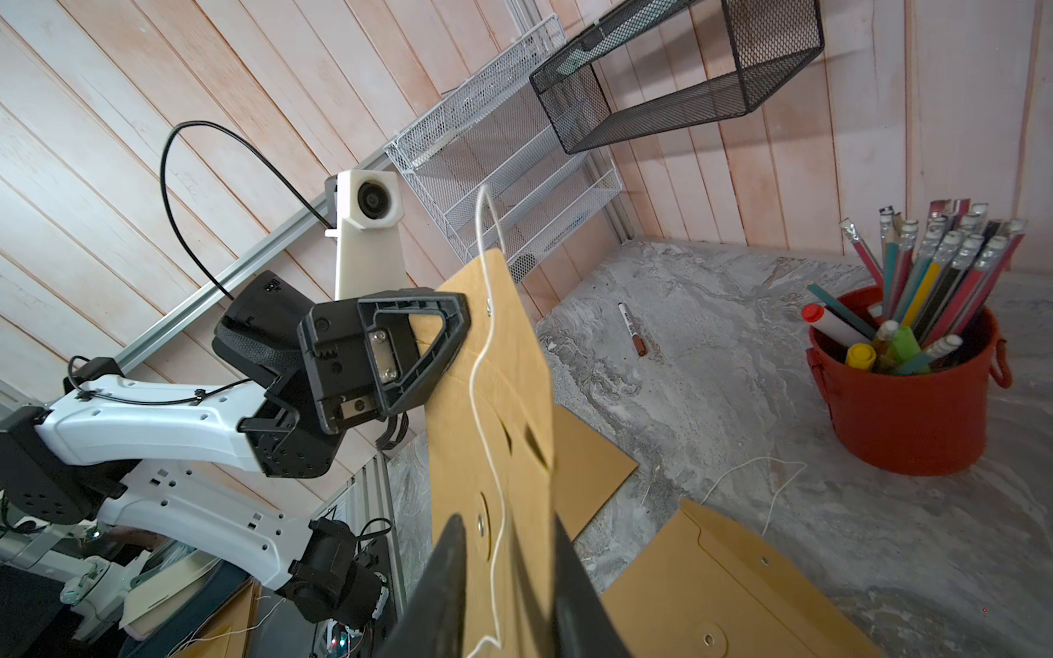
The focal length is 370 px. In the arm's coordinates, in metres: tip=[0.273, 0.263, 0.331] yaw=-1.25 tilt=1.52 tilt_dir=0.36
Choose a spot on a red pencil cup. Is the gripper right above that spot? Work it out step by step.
Red pencil cup: at (908, 423)
Spot straight below the gripper: below the picture
Error right in the picture ≈ 0.195 m
Error up in the picture ≈ 0.149 m
Picture right, in the arm's axes = (cos(yaw), sin(yaw)) = (cos(-1.25), sin(-1.25)) = (0.315, -0.949)
Picture up, in the arm's axes = (-sin(yaw), cos(yaw)) = (0.949, 0.315)
Move = error right × picture right + error up × picture up = 0.195 × (0.315, -0.949) + 0.149 × (0.949, 0.315) = (0.203, -0.138) m
Goal = tip + move = (0.273, 0.263) + (0.203, -0.138) = (0.476, 0.125) m
Length of the move = √(0.203² + (-0.138)²) = 0.245 m
Lined up (within 0.02 m)? 0.245 ≥ 0.02, so no
